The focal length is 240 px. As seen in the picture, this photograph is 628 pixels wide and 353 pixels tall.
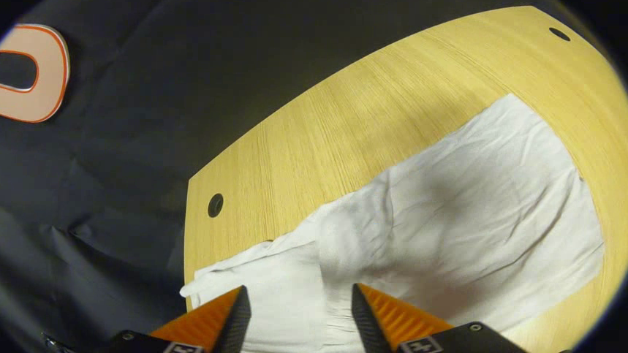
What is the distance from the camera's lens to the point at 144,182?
18.02 inches

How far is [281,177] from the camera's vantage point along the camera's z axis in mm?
392

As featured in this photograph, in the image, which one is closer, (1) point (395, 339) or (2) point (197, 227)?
(1) point (395, 339)

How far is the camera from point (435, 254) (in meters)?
0.175

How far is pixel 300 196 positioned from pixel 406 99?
0.759 ft

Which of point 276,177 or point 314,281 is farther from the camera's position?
point 276,177

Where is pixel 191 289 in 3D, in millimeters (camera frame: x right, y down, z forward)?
(-245, 259, 378)

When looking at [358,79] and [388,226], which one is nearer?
[388,226]

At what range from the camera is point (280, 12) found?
9.83 inches

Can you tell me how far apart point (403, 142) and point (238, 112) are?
0.309m

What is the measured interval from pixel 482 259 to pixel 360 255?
0.385 ft

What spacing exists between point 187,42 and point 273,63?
0.477ft

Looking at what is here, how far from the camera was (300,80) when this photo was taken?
400 millimetres

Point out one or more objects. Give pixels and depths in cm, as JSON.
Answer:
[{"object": "bench", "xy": [335, 132], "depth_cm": 36.2}, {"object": "white trousers", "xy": [452, 227], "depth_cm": 17.6}]

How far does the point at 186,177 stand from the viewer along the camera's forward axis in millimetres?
525

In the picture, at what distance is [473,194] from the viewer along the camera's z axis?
0.574 ft

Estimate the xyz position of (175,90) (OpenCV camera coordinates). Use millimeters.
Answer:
(-224, -166, 314)

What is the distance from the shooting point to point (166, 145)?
41.7 cm
